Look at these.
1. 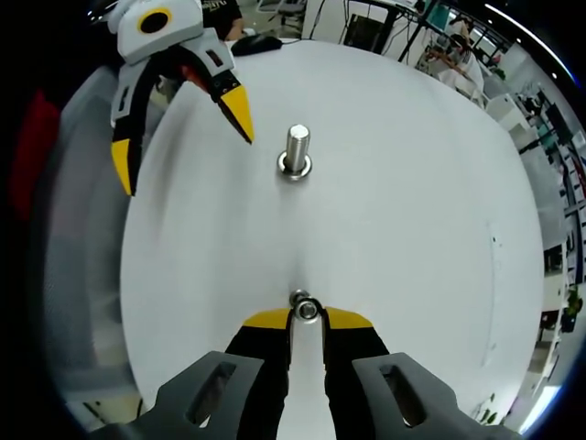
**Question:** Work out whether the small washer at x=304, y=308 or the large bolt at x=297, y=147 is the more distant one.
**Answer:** the large bolt

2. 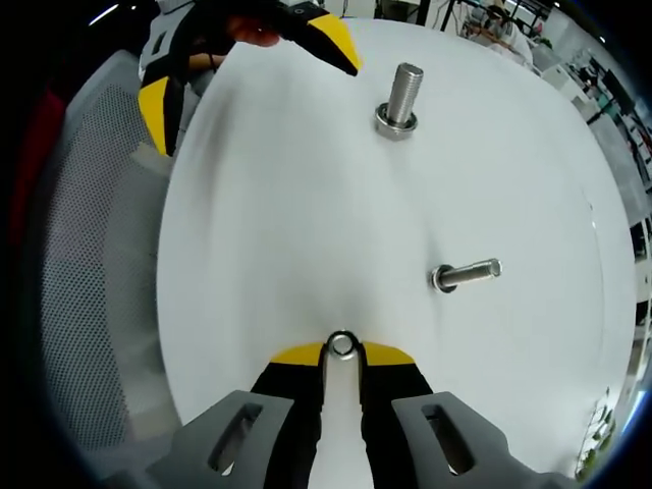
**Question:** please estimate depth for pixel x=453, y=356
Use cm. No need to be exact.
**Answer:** about 12 cm

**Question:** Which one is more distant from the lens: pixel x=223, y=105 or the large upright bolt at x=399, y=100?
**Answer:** pixel x=223, y=105

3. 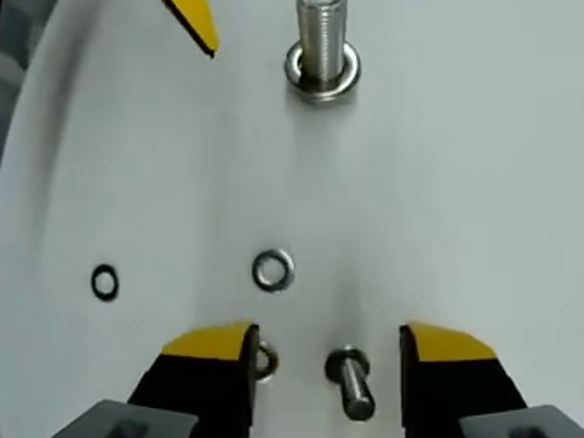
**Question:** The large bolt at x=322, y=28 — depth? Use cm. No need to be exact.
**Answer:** about 13 cm

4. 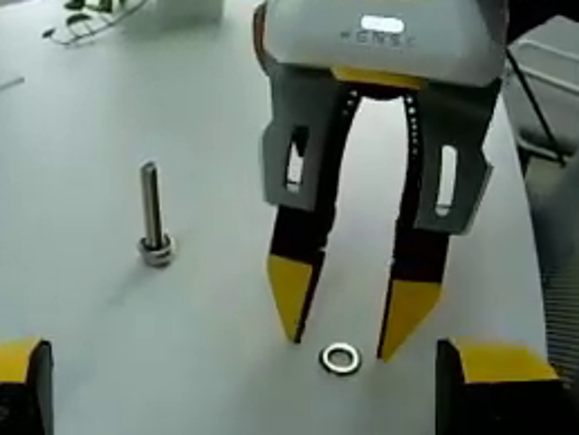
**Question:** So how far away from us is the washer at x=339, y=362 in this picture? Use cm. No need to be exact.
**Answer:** about 22 cm

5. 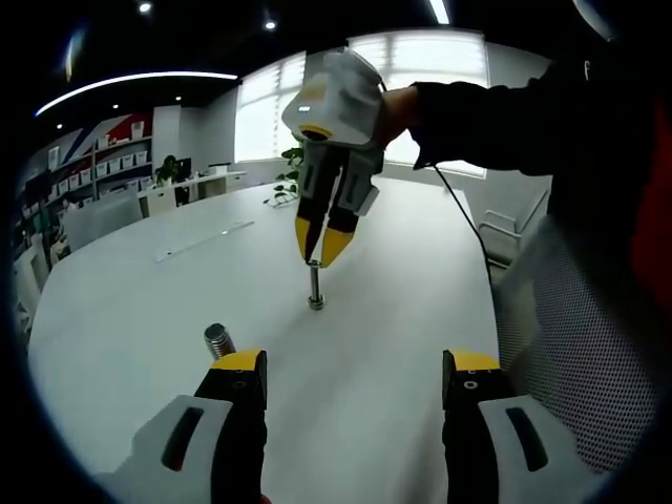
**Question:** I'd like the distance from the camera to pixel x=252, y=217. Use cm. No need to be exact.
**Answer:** about 61 cm

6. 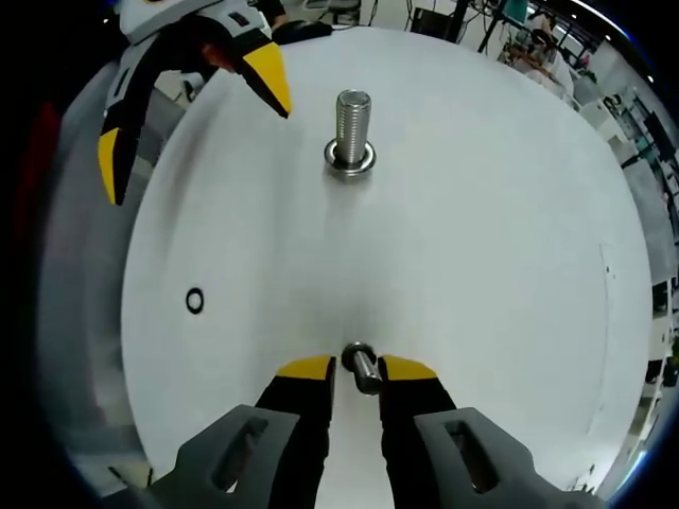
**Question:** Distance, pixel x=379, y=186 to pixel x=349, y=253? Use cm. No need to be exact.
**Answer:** about 6 cm

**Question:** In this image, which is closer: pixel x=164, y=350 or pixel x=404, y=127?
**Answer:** pixel x=164, y=350

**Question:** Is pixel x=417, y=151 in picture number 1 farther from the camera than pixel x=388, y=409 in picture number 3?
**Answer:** yes

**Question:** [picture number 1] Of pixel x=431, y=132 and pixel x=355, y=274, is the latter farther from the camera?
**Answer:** no

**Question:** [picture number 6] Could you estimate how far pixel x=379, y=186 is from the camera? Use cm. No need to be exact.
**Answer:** about 16 cm

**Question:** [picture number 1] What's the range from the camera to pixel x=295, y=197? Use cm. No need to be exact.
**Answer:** about 20 cm

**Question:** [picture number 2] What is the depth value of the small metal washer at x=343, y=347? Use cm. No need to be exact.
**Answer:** about 12 cm

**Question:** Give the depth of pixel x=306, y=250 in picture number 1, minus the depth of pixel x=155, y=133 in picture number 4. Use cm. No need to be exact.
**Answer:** -22 cm

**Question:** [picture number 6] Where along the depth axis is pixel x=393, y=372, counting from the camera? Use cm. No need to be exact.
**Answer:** about 9 cm

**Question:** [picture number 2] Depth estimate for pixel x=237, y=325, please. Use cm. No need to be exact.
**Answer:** about 13 cm

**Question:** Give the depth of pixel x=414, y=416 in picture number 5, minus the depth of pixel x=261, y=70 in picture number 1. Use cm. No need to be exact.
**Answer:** -12 cm

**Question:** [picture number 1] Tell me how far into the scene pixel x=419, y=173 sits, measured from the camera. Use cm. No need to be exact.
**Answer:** about 23 cm

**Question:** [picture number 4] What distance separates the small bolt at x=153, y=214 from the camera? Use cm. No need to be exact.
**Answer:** about 25 cm

